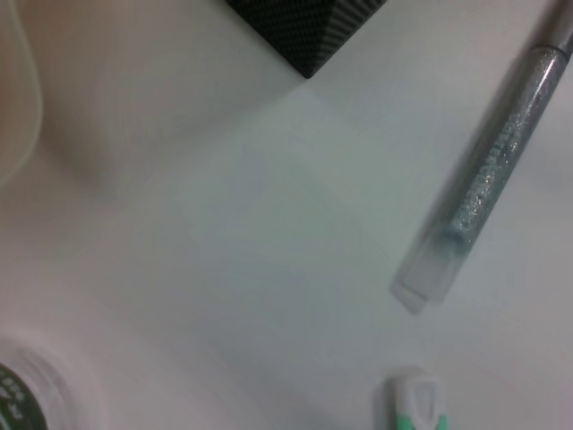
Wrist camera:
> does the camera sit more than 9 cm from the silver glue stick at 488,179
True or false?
True.
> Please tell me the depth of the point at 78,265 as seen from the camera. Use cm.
It's 18.6 cm away.
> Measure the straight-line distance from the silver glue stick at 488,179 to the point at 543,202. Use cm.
approx 2.1 cm
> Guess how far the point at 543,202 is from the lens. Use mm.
197 mm or so.
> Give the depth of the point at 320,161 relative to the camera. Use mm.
I'd estimate 192 mm.
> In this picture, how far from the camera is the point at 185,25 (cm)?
Estimated at 20.0 cm.
